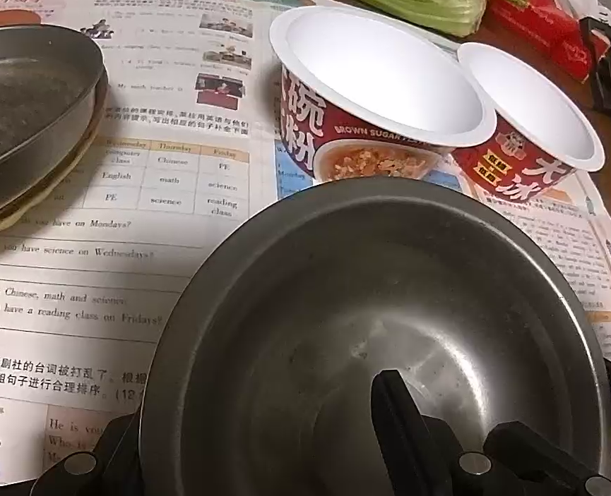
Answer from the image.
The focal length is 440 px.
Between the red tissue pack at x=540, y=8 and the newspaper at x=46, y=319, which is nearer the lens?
The newspaper

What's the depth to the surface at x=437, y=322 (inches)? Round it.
~6 inches

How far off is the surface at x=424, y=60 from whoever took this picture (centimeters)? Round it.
~21 centimeters

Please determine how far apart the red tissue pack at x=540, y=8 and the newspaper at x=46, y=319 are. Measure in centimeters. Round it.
~55 centimeters

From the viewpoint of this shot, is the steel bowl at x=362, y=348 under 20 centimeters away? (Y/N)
Y

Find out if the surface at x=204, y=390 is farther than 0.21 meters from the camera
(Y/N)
N

